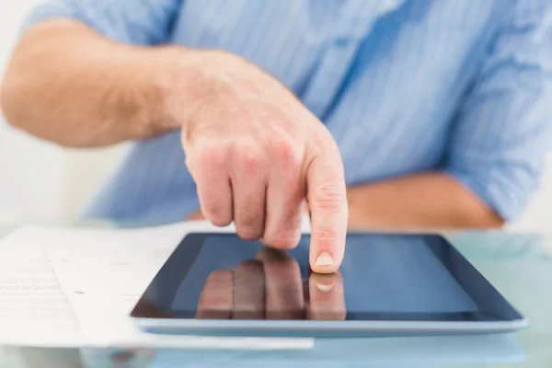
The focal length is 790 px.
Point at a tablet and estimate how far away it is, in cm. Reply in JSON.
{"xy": [318, 299], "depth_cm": 37.0}
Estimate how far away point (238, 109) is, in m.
0.451
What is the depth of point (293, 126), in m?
0.439
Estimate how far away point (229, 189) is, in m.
0.439
